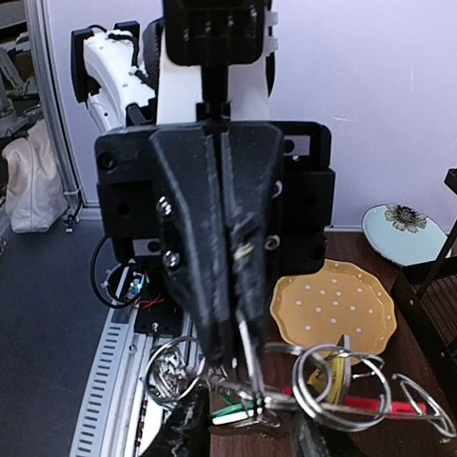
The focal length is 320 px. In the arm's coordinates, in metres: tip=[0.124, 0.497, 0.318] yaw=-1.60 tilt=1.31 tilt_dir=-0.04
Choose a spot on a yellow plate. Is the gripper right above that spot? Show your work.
Yellow plate: at (334, 302)
Where the gripper would land: (250, 399)
Error right in the image: about 0.146 m
Error up in the image: about 0.265 m
Image right, in the arm's axes = (cos(yaw), sin(yaw)) = (cos(-1.60), sin(-1.60)) = (-0.029, -1.000)
Image up, in the arm's axes = (-sin(yaw), cos(yaw)) = (1.000, -0.029)
Move = error right * image right + error up * image up = 0.146 * (-0.029, -1.000) + 0.265 * (1.000, -0.029) = (0.261, -0.154) m
Goal = tip + move = (0.124, 0.497) + (0.261, -0.154) = (0.385, 0.343) m
Distance to move = sqrt(0.261^2 + (-0.154)^2) = 0.303 m
Lined up (within 0.02 m)? 0.303 >= 0.02, so no
